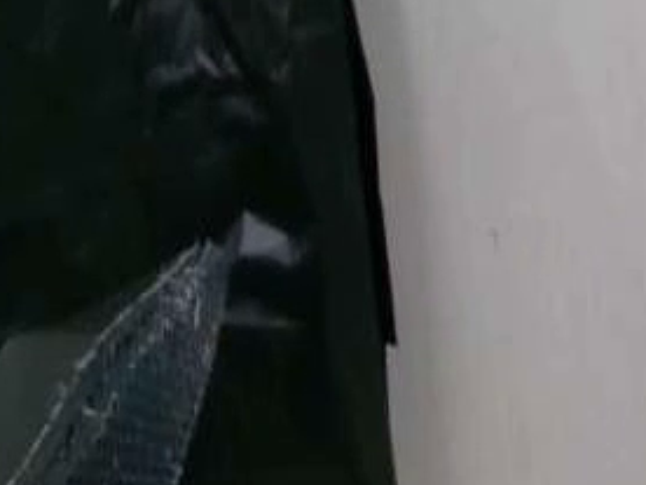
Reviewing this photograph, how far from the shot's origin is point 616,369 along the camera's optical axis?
1.606ft

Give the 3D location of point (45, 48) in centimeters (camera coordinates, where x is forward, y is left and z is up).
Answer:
(46.3, 15.4, 8.3)

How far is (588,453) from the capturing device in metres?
0.505

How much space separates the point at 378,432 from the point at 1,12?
11.10 inches

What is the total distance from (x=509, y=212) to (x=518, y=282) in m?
0.037

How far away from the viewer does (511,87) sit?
47.0 centimetres

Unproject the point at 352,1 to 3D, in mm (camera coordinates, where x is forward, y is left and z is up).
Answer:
(438, -18, 103)

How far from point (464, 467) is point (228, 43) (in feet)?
0.873

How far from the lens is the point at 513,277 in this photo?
0.492 metres

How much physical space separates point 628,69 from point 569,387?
0.540ft

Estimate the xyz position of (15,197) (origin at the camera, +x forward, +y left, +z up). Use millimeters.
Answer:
(486, 179, 20)

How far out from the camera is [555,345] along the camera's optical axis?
495 mm

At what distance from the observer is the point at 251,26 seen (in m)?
0.430

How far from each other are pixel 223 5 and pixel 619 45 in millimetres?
238

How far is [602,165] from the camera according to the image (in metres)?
0.467

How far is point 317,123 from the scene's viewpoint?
1.427 feet

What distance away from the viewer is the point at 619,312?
0.482 meters

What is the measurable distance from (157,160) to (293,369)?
12.3 centimetres
